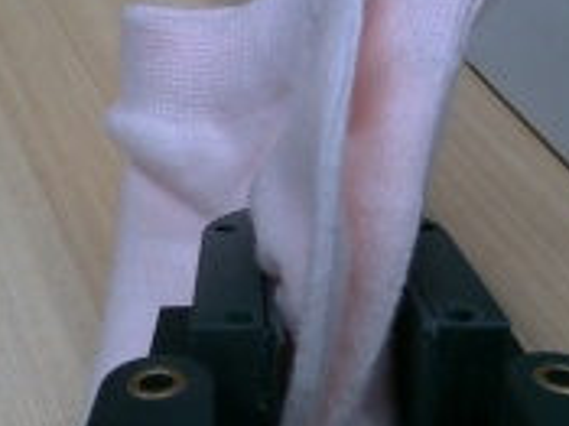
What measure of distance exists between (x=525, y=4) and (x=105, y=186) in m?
0.116

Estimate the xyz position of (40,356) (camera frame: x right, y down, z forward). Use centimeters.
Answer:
(-5.6, 3.3, 16.1)

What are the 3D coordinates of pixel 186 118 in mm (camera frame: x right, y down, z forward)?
(-19, -18, 134)

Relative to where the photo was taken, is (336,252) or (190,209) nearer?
(336,252)

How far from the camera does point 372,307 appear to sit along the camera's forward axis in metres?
0.079

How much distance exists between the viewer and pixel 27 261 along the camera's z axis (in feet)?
0.575

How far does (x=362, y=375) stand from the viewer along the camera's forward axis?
0.258ft

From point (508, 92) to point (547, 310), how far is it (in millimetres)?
62

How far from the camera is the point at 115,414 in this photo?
0.207 feet

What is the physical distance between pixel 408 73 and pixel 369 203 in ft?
0.053

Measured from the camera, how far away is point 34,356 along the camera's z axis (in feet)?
0.528

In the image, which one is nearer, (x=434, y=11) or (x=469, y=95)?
(x=434, y=11)

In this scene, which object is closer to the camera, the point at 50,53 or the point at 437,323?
the point at 437,323

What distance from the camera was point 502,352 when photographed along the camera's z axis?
73 millimetres

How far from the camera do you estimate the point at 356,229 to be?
3.20 inches

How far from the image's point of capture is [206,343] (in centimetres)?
7.3

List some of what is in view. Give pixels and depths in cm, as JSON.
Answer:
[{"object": "folded pink cloth", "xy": [317, 154], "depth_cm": 8.0}]

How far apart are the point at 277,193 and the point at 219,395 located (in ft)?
0.086
